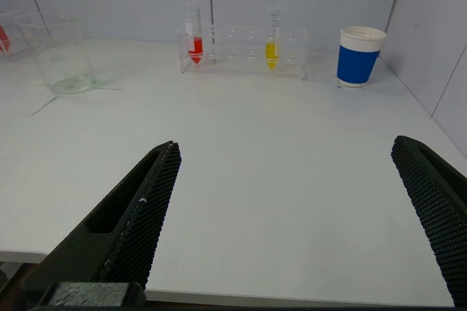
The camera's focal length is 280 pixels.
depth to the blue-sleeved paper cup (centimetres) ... 45.6
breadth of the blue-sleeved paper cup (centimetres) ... 6.2
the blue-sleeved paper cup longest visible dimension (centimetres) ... 11.0
